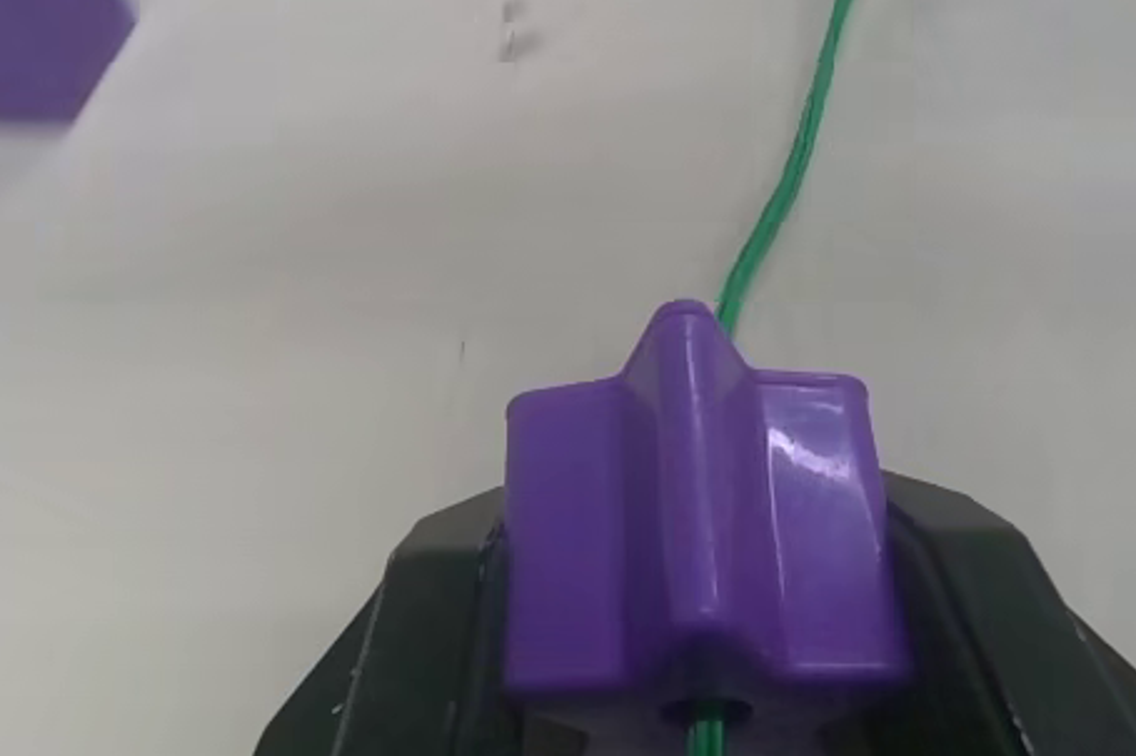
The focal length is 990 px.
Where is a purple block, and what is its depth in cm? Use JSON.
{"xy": [697, 522], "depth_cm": 7.0}
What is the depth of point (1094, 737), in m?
0.061
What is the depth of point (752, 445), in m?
0.080
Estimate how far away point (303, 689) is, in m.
0.068
